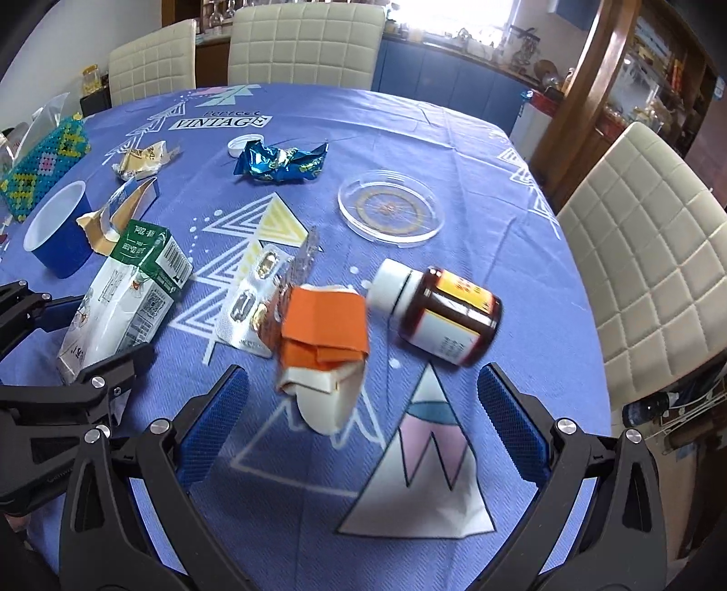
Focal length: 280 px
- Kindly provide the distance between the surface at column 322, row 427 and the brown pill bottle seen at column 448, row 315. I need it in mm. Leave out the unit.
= 82
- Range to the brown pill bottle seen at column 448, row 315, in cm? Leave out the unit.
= 13.0
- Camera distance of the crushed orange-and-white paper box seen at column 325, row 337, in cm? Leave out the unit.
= 12.6
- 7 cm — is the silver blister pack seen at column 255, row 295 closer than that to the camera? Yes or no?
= no
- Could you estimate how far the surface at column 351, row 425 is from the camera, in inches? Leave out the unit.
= 5.2
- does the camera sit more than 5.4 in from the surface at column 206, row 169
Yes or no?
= yes
